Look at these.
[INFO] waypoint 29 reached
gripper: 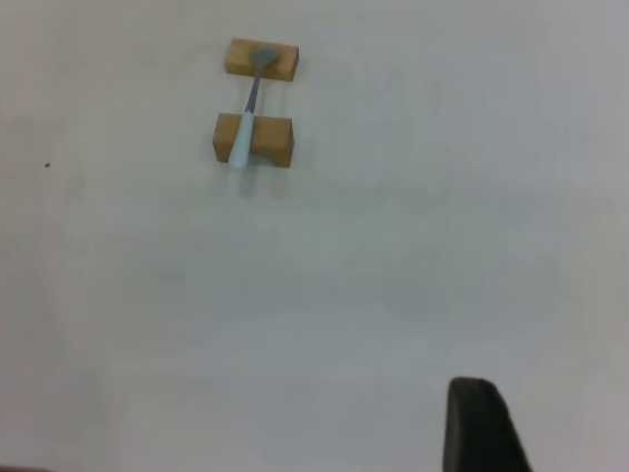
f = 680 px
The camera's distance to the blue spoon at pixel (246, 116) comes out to 54.9 cm.
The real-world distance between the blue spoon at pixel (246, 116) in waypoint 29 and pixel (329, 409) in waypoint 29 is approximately 24.0 cm.
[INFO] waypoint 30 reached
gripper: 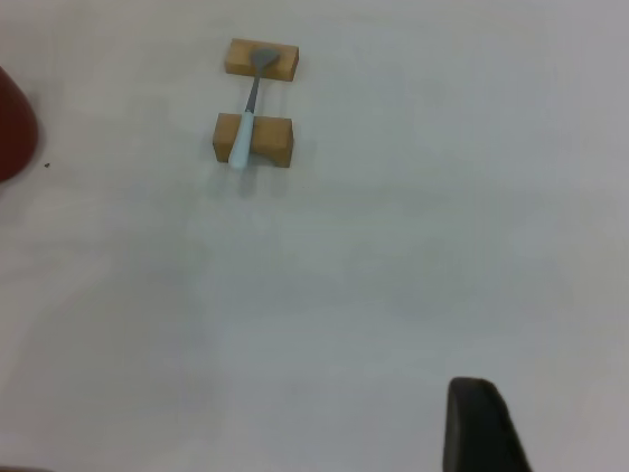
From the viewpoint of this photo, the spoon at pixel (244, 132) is 54.2 cm away.
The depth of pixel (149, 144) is 57.3 cm.
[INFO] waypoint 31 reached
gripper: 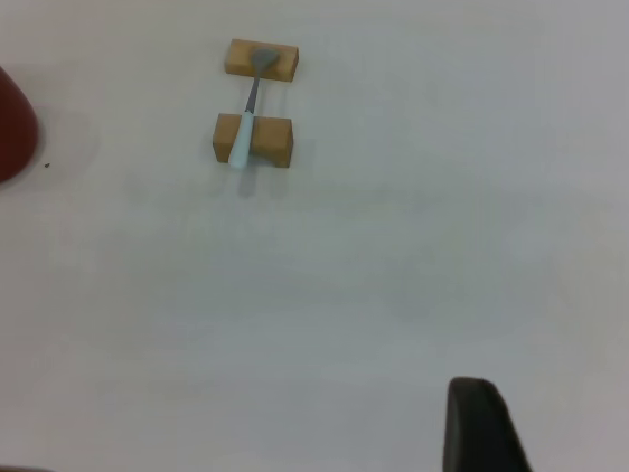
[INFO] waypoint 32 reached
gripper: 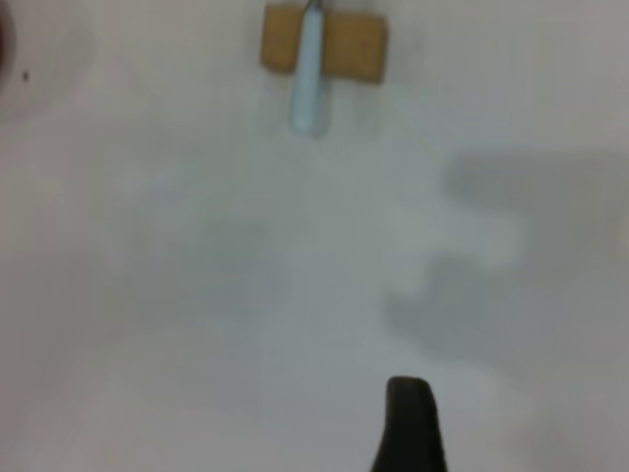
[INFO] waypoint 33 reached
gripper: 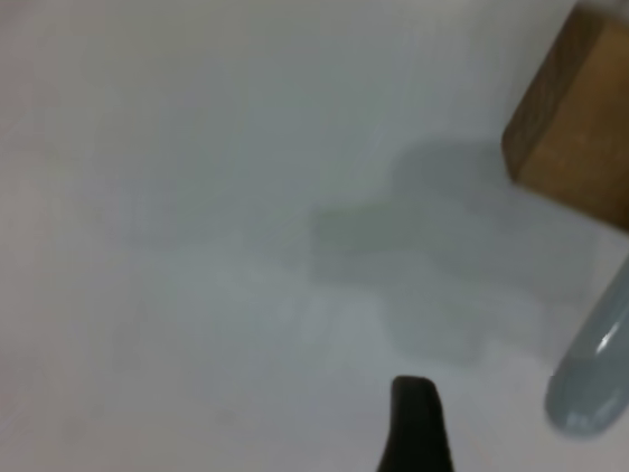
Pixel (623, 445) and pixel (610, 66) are 11.5 cm apart.
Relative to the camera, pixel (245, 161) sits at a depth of 17.3 cm.
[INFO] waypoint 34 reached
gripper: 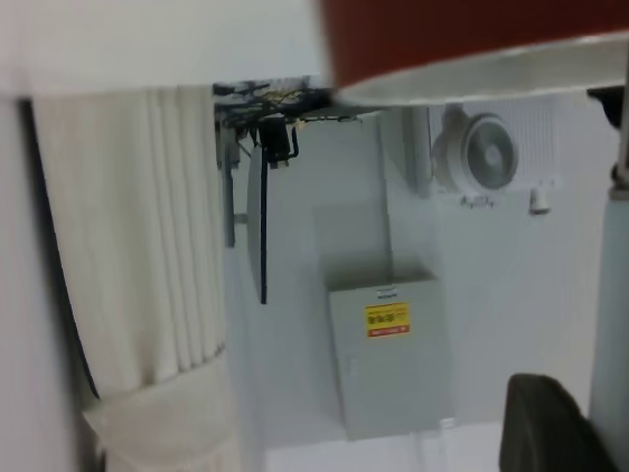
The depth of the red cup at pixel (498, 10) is 11.4 cm.
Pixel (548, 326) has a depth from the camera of 326.5 cm.
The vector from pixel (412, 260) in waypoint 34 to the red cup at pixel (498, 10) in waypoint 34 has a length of 312.3 cm.
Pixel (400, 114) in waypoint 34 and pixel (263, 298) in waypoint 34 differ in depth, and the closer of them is pixel (263, 298) in waypoint 34.
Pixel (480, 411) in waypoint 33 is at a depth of 18.9 cm.
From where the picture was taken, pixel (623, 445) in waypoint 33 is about 18.6 cm away.
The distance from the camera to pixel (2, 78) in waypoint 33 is 17.5 cm.
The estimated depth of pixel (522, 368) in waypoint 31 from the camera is 47.5 cm.
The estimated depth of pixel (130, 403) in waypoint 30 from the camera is 46.9 cm.
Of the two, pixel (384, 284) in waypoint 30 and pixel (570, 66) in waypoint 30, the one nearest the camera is pixel (384, 284) in waypoint 30.
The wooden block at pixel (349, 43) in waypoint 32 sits 34.6 cm from the camera.
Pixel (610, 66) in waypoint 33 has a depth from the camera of 11.7 cm.
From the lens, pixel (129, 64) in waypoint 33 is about 16.8 cm away.
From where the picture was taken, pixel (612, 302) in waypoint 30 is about 49.8 cm away.
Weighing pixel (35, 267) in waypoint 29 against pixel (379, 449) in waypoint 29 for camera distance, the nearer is pixel (379, 449) in waypoint 29.
